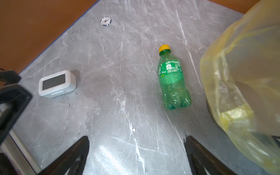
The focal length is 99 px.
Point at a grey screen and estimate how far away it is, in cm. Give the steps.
Location: (57, 83)
Opposite edges: (42, 85), (65, 78)
Size in pixels = √((65 - 42)² + (85 - 78)²) = 24 px
Physical size ≈ 6.4 cm
Distance = focal length × physical size / size in pixels = 99 × 6.4 / 24 = 26.4 cm
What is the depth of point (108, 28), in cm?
35.9
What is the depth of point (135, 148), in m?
0.234
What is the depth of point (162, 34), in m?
0.334
